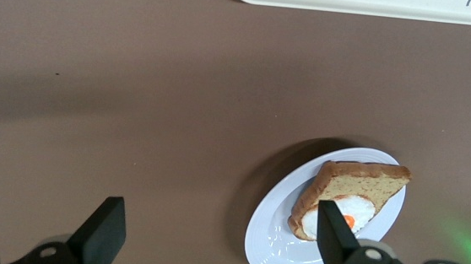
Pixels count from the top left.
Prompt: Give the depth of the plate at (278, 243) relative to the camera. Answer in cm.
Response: roughly 41.1 centimetres

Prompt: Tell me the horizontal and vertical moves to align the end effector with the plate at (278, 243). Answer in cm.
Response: right: 5.5 centimetres, down: 14.7 centimetres

